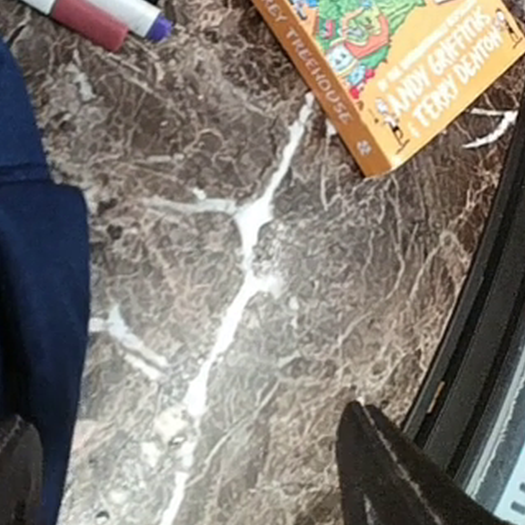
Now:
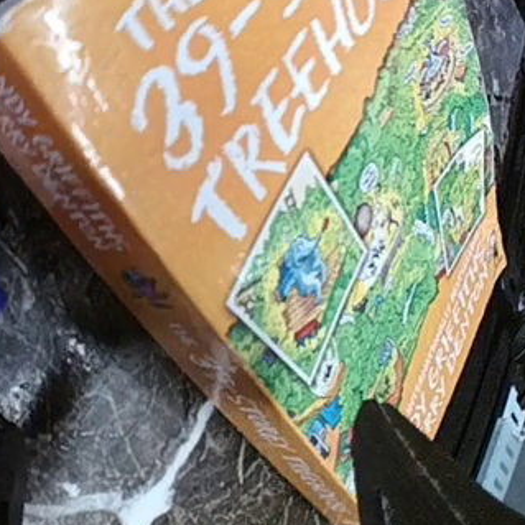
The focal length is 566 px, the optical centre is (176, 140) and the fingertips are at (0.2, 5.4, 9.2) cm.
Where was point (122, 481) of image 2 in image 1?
[235, 192]
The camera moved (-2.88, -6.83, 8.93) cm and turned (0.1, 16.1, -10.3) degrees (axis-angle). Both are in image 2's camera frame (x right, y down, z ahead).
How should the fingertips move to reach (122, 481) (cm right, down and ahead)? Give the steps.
Same point in image 1: (235, 192)
Lens distortion: too large to triangulate
Estimated depth ≈ 12.6 cm
Right of the camera ≈ -1.4 cm
Down from the camera ≈ 8.7 cm
Offset = (right, down, depth) - fingertips = (-1.4, 8.7, 12.6) - (0.2, 5.4, 9.2) = (-1.6, 3.3, 3.4) cm
Between the fingers? no
